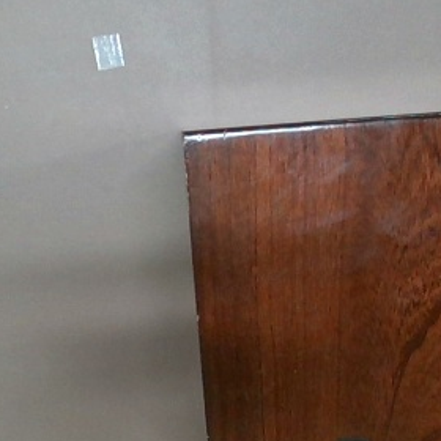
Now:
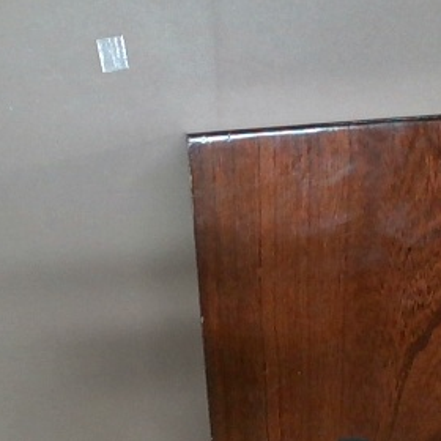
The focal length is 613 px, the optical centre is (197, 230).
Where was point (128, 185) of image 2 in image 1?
[124, 183]
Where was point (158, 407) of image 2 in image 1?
[154, 405]
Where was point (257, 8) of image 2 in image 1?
[253, 6]
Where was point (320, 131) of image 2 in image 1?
[316, 129]
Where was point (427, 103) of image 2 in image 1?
[423, 101]
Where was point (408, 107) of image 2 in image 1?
[404, 106]
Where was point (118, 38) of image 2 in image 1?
[114, 36]
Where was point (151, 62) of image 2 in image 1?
[147, 60]
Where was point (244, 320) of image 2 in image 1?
[240, 318]
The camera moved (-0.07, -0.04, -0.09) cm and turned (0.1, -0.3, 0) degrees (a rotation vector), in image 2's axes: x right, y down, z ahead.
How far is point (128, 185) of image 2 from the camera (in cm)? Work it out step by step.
Match in image 1: (124, 183)
Lens distortion: small
Without the rotation = (124, 183) rotated by (-0.1, 0.3, 0) degrees = (127, 184)
Disparity in x = 127 - 128 = -1 px, too small to triangulate
Depth by eye ≈ 56.1 cm
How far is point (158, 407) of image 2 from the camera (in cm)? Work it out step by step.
Match in image 1: (154, 405)
Lens distortion: small
Without the rotation = (154, 405) rotated by (-0.1, 0.3, 0) degrees = (157, 406)
Disparity in x = 157 - 158 = -1 px, too small to triangulate
Depth by eye ≈ 59.6 cm
